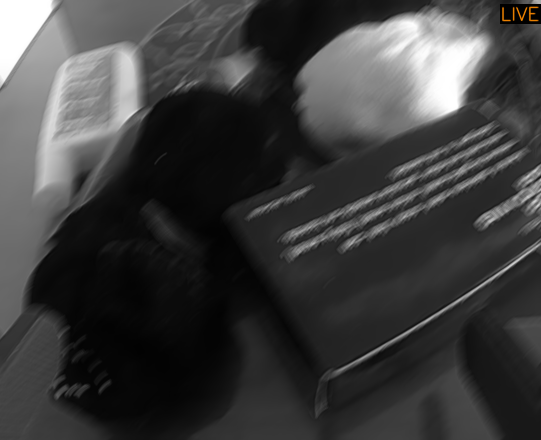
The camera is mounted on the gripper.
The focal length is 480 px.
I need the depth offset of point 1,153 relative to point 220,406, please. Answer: about 9.0 cm
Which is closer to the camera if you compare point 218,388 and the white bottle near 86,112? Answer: point 218,388
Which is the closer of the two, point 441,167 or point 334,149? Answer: point 441,167
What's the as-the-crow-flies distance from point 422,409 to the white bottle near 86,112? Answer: about 19.5 cm
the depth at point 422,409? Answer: about 13.2 cm
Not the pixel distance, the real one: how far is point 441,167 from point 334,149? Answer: about 6.0 cm
